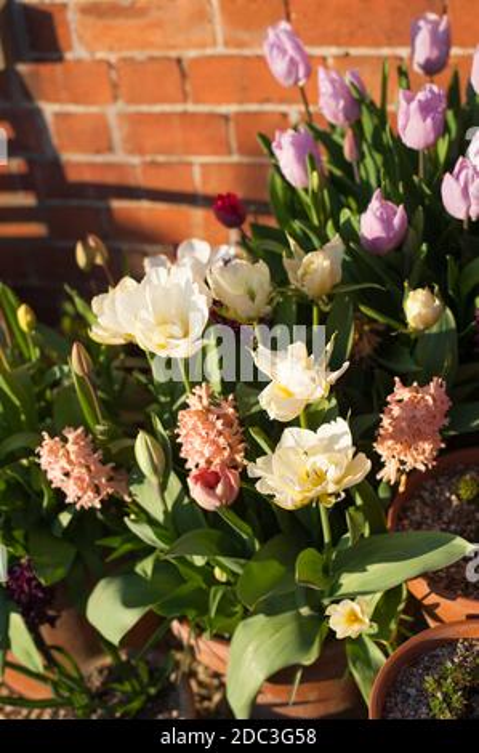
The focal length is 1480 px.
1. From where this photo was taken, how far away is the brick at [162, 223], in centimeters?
227.3 cm.
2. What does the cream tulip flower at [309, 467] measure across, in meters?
0.103 m.
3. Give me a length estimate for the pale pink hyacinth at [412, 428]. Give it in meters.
0.111 m.
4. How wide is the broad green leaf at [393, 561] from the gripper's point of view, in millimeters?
52 mm.
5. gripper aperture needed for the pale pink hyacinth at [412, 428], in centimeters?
6.4 cm.
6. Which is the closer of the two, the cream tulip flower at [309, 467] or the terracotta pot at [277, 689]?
The cream tulip flower.
